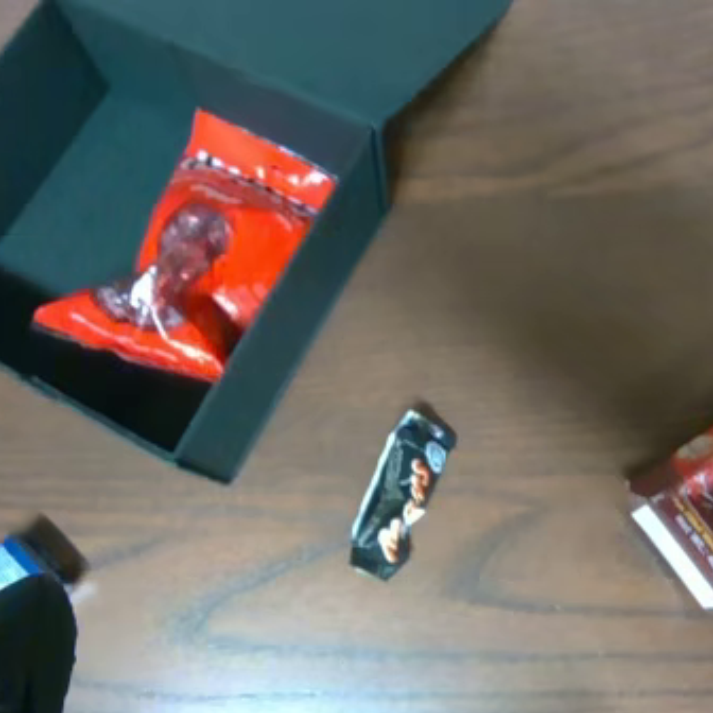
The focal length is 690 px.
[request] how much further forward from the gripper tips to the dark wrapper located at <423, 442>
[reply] 23.1 centimetres
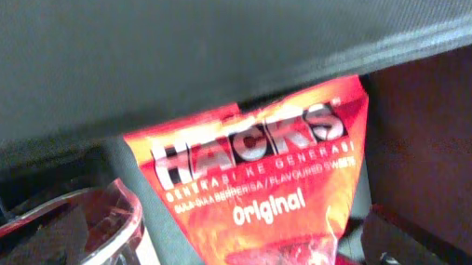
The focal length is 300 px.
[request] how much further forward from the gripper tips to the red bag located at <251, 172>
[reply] 3.6 centimetres
